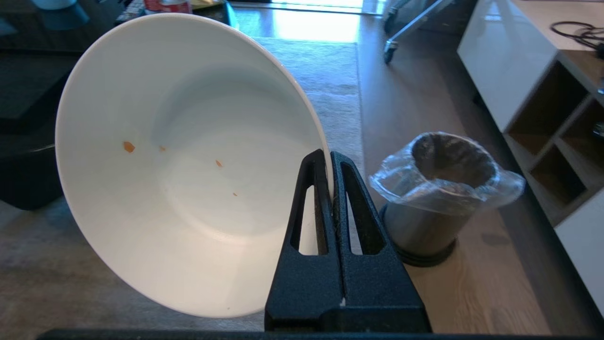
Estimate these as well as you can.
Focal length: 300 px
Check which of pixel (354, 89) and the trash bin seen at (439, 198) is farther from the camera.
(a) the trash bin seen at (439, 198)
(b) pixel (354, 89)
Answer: b
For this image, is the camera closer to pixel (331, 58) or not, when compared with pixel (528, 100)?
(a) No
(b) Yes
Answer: a
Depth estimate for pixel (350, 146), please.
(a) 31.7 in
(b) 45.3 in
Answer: b
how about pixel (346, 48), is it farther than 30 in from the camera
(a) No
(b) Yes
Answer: b
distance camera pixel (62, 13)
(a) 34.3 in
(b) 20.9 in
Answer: a
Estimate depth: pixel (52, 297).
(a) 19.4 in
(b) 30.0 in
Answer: b
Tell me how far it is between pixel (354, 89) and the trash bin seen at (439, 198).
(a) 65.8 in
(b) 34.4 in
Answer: b
